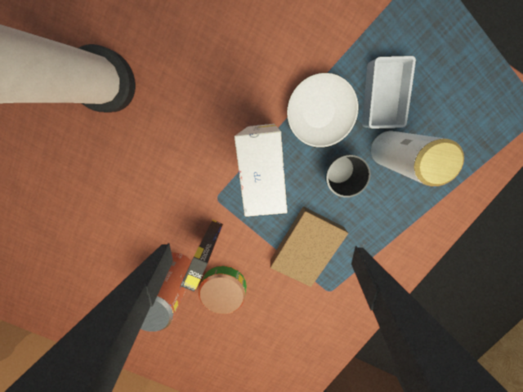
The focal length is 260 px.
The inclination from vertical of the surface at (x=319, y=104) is 90 deg.
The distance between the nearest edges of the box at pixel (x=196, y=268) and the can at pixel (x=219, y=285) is 40 mm.
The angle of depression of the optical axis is 72 deg.
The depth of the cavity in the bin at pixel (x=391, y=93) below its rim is 27 mm.
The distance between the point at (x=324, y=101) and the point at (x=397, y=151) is 130 mm.
